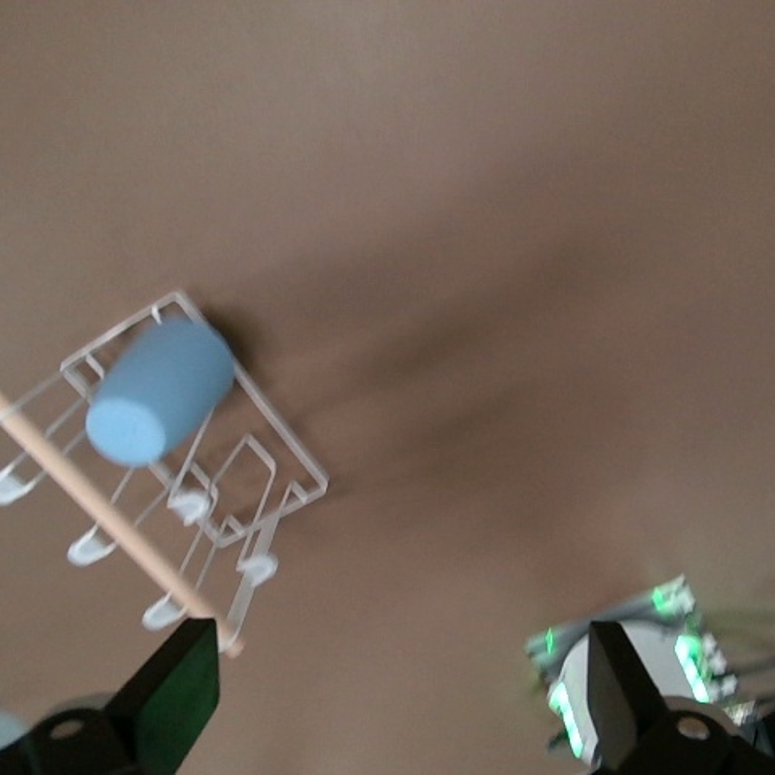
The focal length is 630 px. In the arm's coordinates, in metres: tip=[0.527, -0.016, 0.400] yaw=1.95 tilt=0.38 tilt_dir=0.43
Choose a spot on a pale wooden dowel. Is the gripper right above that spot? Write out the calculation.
Pale wooden dowel: pixel (15, 423)
Going straight down, the gripper lands at: (420, 252)
Error right in the picture: about -0.257 m
Error up in the picture: about -0.060 m
Picture right, in the arm's axes = (cos(yaw), sin(yaw)) = (cos(1.95), sin(1.95)) = (-0.370, 0.929)
Picture up, in the arm's axes = (-sin(yaw), cos(yaw)) = (-0.929, -0.370)
Move = error right * picture right + error up * picture up = -0.257 * (-0.370, 0.929) + (-0.060) * (-0.929, -0.370) = (0.151, -0.217) m
Goal = tip + move = (0.527, -0.016) + (0.151, -0.217) = (0.678, -0.233) m
Length of the move = sqrt(0.151^2 + (-0.217)^2) = 0.264 m
Lined up (within 0.02 m)? 0.264 >= 0.02, so no
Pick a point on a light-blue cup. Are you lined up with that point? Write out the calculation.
Light-blue cup: pixel (173, 375)
Going straight down, the gripper lands at: (420, 252)
Error right in the picture: about -0.181 m
Error up in the picture: about -0.060 m
Picture right, in the arm's axes = (cos(yaw), sin(yaw)) = (cos(1.95), sin(1.95)) = (-0.370, 0.929)
Picture up, in the arm's axes = (-sin(yaw), cos(yaw)) = (-0.929, -0.370)
Move = error right * picture right + error up * picture up = -0.181 * (-0.370, 0.929) + (-0.060) * (-0.929, -0.370) = (0.123, -0.146) m
Goal = tip + move = (0.527, -0.016) + (0.123, -0.146) = (0.650, -0.162) m
Length of the move = sqrt(0.123^2 + (-0.146)^2) = 0.191 m
Lined up (within 0.02 m)? 0.191 >= 0.02, so no
